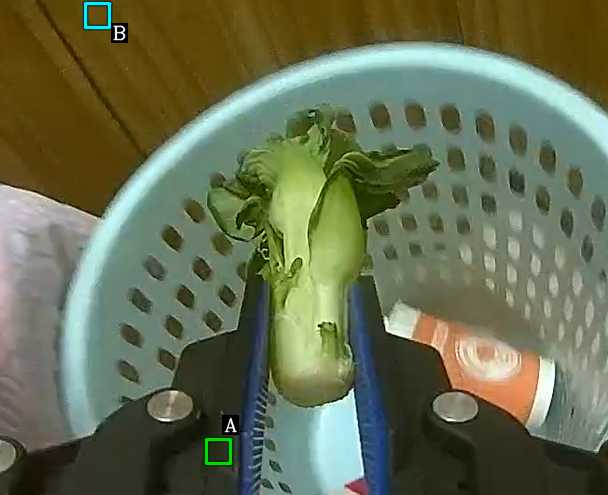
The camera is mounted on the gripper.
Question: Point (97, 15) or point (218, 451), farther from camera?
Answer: point (97, 15)

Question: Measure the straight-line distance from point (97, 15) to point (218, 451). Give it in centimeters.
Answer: 46.1cm

